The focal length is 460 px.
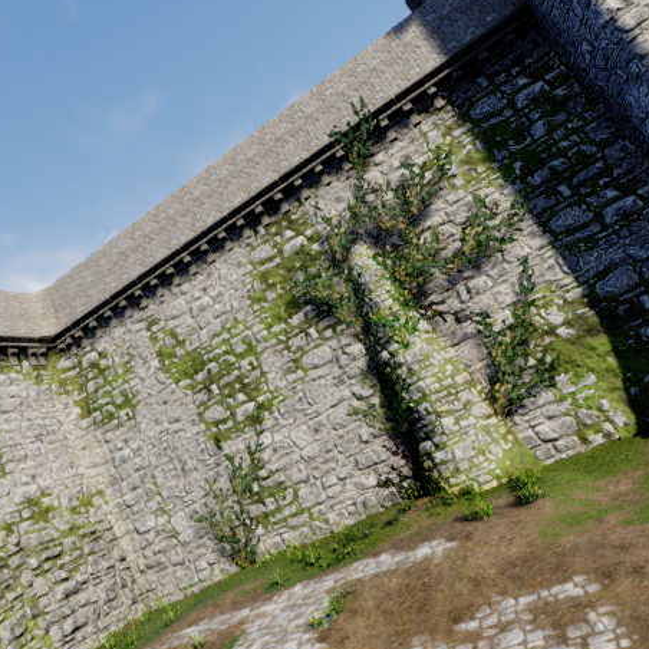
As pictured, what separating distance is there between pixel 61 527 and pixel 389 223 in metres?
17.7

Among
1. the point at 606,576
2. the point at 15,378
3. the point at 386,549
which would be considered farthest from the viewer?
the point at 15,378

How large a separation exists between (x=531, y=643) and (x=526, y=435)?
350 inches

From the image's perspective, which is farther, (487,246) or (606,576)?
(487,246)

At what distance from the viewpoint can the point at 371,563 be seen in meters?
12.8

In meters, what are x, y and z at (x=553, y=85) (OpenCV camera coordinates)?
(7.80, -8.27, 16.18)

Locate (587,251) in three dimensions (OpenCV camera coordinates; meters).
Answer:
(8.43, -2.40, 15.58)

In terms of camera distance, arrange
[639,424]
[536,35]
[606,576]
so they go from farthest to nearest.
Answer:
[536,35] → [639,424] → [606,576]

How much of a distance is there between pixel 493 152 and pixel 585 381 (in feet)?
27.2

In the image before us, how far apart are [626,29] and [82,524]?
25487 millimetres

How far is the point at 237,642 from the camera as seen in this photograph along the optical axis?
11649mm

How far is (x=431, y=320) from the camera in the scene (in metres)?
16.9

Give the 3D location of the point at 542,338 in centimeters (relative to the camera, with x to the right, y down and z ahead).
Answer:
(706, 39, 1583)

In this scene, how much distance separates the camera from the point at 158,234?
20.3m

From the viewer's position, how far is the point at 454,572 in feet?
34.6

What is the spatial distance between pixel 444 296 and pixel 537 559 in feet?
29.5

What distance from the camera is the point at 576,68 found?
15.8 metres

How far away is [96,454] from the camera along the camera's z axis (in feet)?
68.9

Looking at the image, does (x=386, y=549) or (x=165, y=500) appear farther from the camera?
(x=165, y=500)

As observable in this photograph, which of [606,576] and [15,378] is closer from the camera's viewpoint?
[606,576]

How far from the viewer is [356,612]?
35.0 feet

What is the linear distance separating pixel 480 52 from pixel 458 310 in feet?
30.7

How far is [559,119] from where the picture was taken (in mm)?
16061
